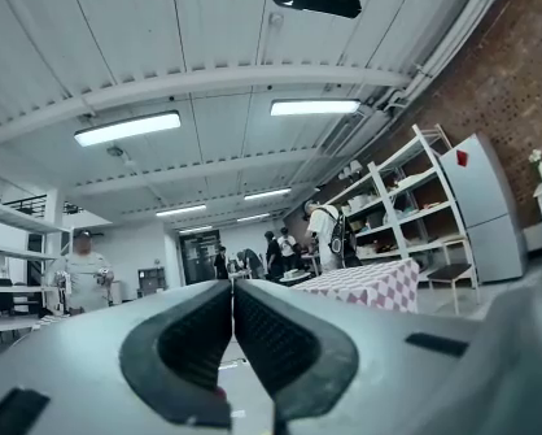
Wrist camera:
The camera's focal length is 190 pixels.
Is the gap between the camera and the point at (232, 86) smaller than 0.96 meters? No
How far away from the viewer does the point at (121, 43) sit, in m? 0.91
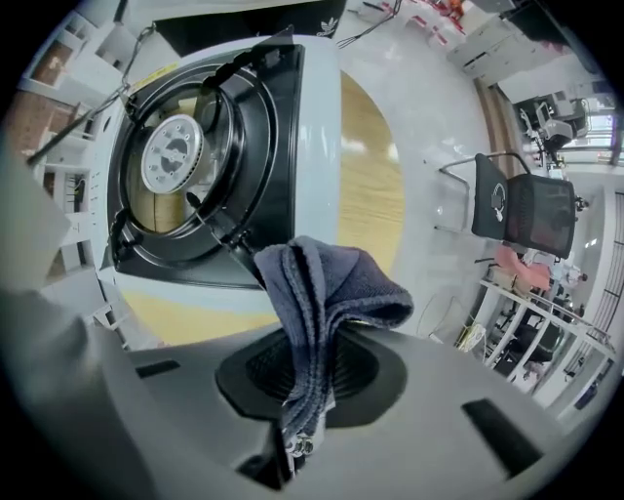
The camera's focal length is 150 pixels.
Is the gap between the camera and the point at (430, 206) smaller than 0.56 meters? No
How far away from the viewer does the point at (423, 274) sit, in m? 1.06
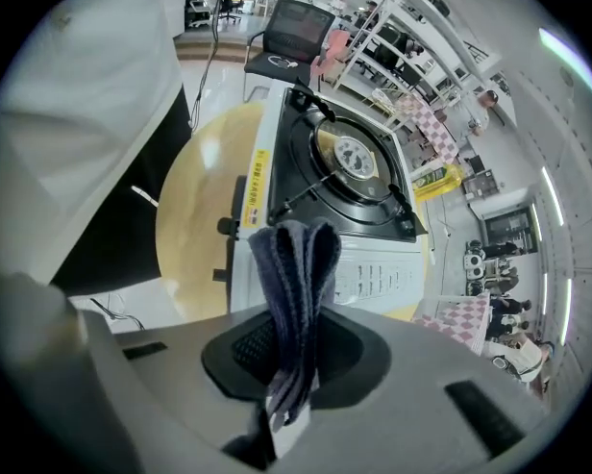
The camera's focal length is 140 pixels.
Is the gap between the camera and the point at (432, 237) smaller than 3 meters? Yes
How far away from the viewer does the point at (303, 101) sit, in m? 0.13
